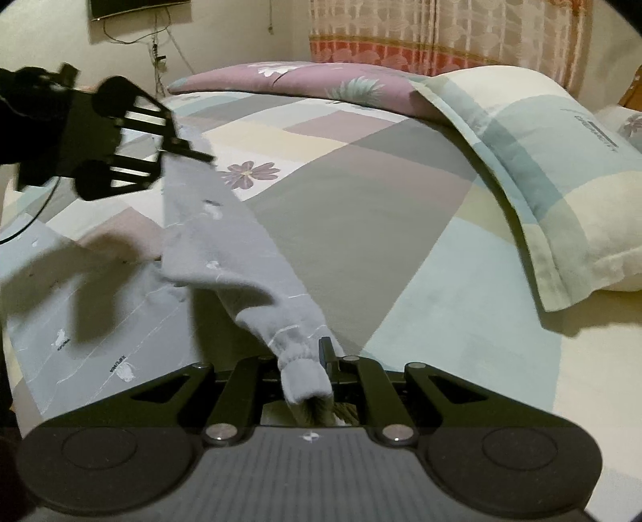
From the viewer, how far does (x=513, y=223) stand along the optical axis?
1.144 ft

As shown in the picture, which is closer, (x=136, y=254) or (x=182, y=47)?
(x=136, y=254)

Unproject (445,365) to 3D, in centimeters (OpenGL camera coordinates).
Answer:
(10.3, -7.0, -21.1)

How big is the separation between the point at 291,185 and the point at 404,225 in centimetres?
17.2

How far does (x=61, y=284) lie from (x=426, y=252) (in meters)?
0.441

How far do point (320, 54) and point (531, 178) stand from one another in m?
2.689

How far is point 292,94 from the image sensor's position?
0.887 m

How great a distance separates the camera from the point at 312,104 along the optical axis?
78.0 cm

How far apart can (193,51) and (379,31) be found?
4.787 feet

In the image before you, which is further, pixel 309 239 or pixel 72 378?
pixel 309 239

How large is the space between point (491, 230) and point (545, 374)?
0.206 m

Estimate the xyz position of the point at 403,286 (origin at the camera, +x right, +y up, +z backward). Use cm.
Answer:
(8.4, -1.0, -27.1)

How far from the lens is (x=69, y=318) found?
0.790ft

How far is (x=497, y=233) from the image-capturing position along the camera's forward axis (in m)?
0.331

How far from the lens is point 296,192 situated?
0.396m

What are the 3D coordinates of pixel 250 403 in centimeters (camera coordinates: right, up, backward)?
(-1.6, -3.2, -6.9)

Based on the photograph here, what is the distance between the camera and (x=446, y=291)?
0.266 metres

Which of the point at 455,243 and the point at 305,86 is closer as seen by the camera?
the point at 455,243

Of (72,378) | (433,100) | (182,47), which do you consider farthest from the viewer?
(182,47)

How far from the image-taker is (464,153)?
0.516 metres

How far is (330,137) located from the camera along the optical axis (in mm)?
560

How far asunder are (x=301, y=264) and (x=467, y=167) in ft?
1.270

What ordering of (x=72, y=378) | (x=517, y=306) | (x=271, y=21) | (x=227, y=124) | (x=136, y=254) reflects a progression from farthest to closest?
(x=271, y=21) → (x=227, y=124) → (x=136, y=254) → (x=517, y=306) → (x=72, y=378)
